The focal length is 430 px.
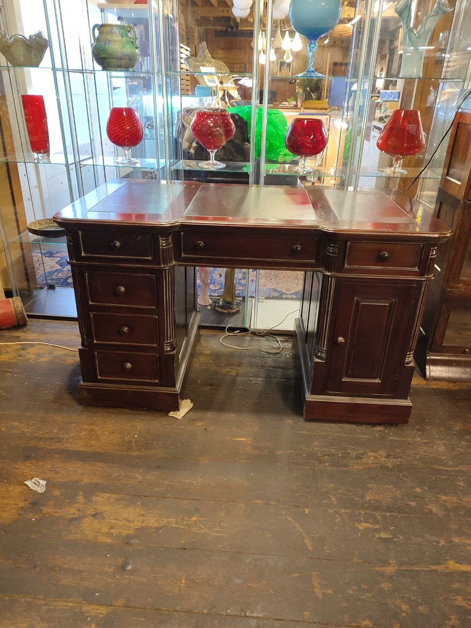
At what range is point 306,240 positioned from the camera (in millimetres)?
1616

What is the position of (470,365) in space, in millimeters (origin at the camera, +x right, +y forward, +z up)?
(1173, 2154, -258)

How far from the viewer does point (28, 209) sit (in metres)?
2.75

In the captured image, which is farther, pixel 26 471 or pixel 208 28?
pixel 208 28

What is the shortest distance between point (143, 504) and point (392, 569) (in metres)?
0.80

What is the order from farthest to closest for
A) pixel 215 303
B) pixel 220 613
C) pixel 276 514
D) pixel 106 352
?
pixel 215 303 > pixel 106 352 > pixel 276 514 > pixel 220 613

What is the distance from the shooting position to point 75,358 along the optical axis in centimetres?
224

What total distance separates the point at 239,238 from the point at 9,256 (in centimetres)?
168

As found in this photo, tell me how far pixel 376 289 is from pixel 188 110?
138cm

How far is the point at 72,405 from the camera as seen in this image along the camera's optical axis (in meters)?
1.91

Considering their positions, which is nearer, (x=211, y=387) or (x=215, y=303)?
(x=211, y=387)

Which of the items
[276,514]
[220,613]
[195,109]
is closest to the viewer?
[220,613]

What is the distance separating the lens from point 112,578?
1226 millimetres

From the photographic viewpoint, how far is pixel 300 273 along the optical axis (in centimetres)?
293

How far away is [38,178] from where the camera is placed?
2.83 metres

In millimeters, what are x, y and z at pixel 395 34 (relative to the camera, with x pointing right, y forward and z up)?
(704, 1904, 1233)

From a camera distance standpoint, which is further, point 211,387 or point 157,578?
point 211,387

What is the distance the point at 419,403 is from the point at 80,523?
58.7 inches

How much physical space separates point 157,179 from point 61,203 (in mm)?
1155

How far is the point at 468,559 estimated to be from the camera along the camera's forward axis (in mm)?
1303

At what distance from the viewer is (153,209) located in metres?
1.69

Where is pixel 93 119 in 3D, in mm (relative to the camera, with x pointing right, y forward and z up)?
(-817, 2496, 1121)

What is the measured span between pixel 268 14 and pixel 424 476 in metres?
1.97
